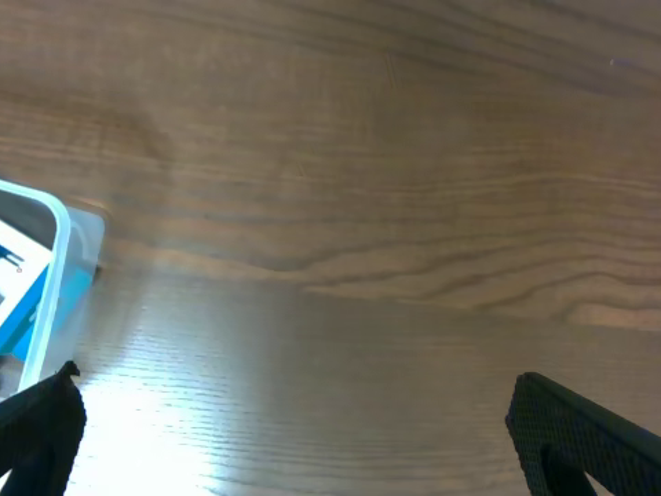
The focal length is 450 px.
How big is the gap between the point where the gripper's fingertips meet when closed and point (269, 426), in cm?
28.6

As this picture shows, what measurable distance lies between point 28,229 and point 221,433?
0.723 feet

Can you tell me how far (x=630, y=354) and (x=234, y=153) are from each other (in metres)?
0.368

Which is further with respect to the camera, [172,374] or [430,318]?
[430,318]

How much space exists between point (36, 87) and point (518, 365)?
1.457 feet

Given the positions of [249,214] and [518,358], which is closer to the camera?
[249,214]

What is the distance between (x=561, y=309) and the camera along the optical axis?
1.265 ft

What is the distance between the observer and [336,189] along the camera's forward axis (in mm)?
358

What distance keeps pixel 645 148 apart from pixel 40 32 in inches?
19.51

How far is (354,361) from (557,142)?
244 millimetres

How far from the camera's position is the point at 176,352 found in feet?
1.128

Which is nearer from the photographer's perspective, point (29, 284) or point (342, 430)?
point (29, 284)

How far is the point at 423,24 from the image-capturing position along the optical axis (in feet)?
1.192

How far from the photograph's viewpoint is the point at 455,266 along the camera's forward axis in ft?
1.222

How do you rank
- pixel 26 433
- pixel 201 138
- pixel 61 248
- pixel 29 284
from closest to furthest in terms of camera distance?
pixel 26 433 → pixel 61 248 → pixel 29 284 → pixel 201 138

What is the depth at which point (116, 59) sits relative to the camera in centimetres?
33.1

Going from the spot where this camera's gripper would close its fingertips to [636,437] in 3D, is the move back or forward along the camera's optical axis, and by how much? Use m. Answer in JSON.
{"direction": "back", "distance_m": 0.024}

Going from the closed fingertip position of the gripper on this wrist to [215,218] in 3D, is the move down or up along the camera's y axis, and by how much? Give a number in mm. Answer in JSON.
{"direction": "up", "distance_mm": 58}

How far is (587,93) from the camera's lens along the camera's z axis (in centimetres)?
38.4

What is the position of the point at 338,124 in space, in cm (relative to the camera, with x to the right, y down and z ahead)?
(0.5, -9.8, 35.6)

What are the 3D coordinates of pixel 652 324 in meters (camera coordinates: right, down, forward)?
(0.269, 0.064, 0.397)

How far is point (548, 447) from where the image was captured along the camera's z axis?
3.29 inches

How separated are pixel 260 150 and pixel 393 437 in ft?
0.835

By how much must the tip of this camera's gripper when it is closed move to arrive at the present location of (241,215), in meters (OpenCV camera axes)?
(-0.062, -0.060, 0.253)

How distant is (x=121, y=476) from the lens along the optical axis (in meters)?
0.340

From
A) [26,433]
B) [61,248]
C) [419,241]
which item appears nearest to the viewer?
[26,433]

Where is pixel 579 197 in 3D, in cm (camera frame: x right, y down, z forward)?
(20.4, -4.2, 38.5)
